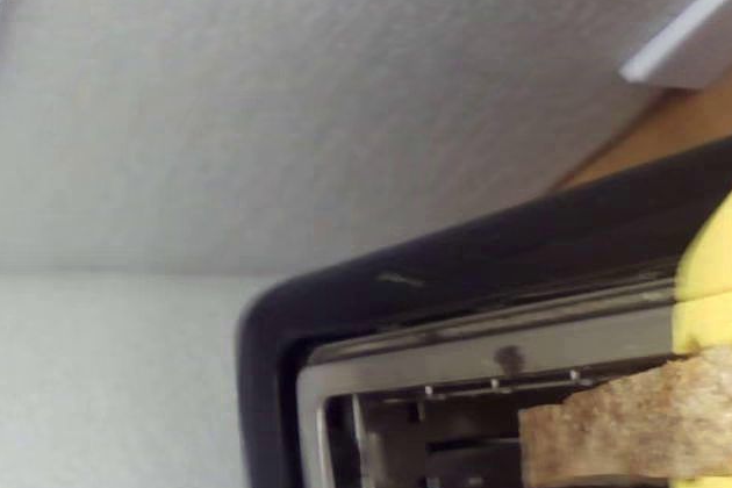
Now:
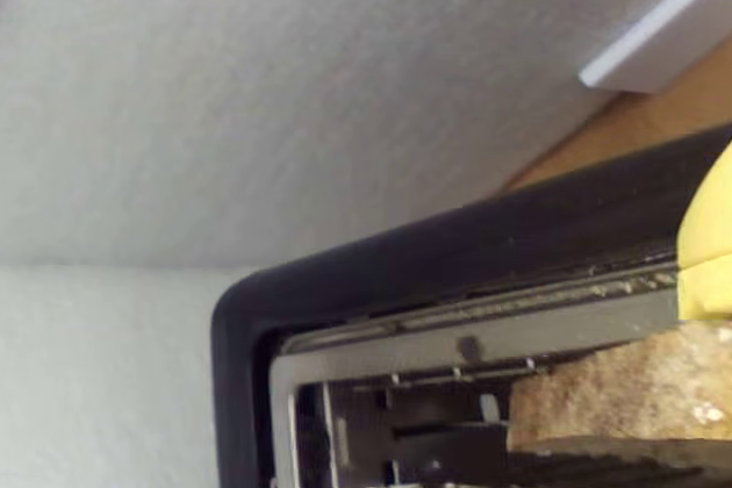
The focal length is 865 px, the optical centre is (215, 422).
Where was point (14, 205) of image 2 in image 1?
[39, 210]
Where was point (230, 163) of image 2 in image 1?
[263, 166]
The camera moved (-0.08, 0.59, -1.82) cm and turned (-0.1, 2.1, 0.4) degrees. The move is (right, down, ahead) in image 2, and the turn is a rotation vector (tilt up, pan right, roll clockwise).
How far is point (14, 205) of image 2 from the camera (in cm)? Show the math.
Same point in image 1: (39, 210)
Lens distortion: small
With the camera's turn undone = (39, 210) rotated by (0.1, -2.1, -0.4) degrees = (4, 208)
Shift in x = 4 - 14 = -10 px
Pixels from centre = 4 - 215 = -211 px
Depth = (focal length × move right - pixels from centre × move ahead) / shift = (865 × (-0.08) - (-211) × (-1.82)) / (-10) = (-69.2 - 384.02) / (-10) = -453.22 / (-10) = 45.3 cm
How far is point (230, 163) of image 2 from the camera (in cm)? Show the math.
Same point in image 1: (263, 166)
Lens distortion: small
With the camera's turn undone = (263, 166) rotated by (0.1, -2.1, -0.4) degrees = (229, 164)
Shift in x = 229 - 230 = -1 px, too small to triangulate
Estimated depth ≈ 46.1 cm
